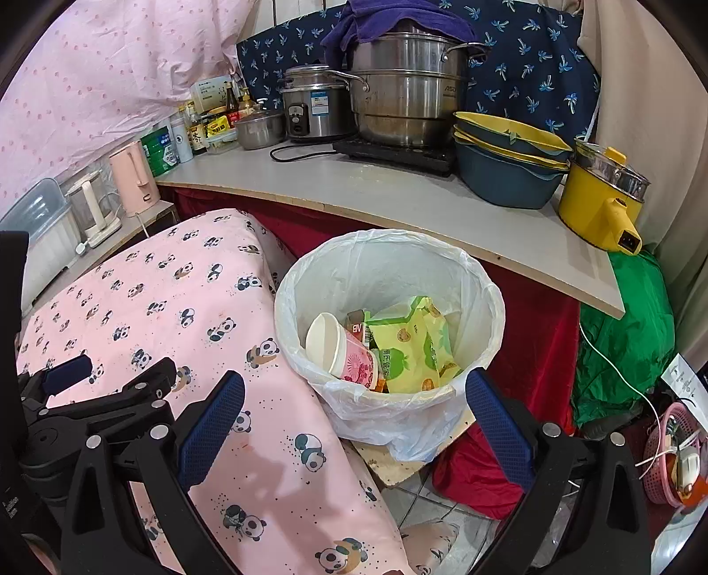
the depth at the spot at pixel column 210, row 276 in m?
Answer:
approximately 0.352 m
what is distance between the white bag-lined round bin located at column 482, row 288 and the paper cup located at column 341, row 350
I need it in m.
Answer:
approximately 0.182 m
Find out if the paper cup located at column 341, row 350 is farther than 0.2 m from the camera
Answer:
yep
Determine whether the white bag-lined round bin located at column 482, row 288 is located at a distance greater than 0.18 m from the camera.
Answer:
yep
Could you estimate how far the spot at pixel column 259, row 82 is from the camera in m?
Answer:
approximately 0.936 m
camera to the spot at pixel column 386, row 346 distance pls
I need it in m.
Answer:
approximately 0.372 m
